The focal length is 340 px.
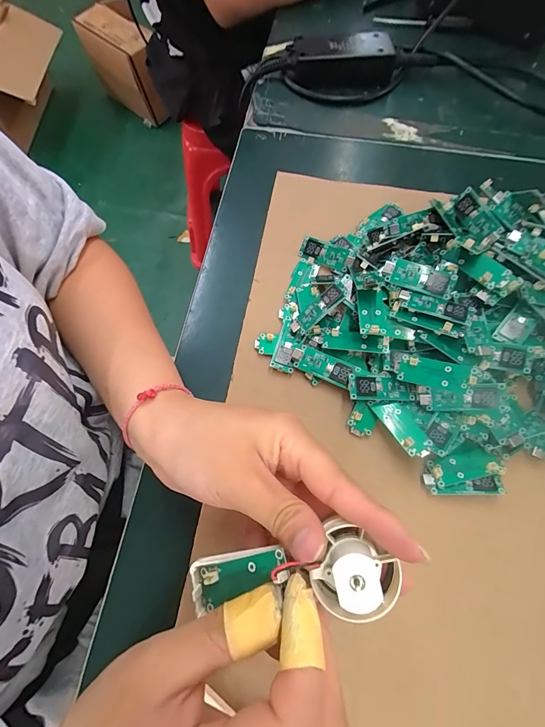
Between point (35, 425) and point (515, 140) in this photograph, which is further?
point (515, 140)

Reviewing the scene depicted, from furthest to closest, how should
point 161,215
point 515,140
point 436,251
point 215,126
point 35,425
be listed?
point 161,215, point 215,126, point 515,140, point 436,251, point 35,425

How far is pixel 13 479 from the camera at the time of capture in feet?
0.556

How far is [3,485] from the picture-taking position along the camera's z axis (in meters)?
0.165

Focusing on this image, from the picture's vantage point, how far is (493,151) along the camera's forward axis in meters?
0.376

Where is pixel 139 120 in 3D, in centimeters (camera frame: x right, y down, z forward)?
(-55.4, -101.0, 142.6)

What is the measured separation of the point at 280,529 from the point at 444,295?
0.199m

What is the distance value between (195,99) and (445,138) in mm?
546

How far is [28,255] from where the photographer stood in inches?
8.84

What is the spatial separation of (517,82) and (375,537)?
0.551m

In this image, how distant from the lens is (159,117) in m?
1.296

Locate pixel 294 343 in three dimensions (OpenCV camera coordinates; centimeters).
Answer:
(1.7, -1.6, 27.2)

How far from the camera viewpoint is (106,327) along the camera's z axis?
0.758 feet

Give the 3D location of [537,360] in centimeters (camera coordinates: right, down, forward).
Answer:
(19.5, -0.3, 25.2)

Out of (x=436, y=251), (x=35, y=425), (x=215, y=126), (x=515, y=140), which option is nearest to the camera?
(x=35, y=425)

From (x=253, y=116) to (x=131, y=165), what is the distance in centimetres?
140.1

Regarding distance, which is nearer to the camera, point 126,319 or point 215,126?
point 126,319

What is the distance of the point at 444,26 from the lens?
437 mm

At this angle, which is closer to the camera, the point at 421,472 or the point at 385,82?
the point at 421,472

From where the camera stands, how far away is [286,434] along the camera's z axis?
0.550 feet

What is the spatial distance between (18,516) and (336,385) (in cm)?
20.6

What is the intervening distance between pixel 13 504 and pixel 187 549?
0.105 meters

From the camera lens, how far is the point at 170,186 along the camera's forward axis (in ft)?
4.755
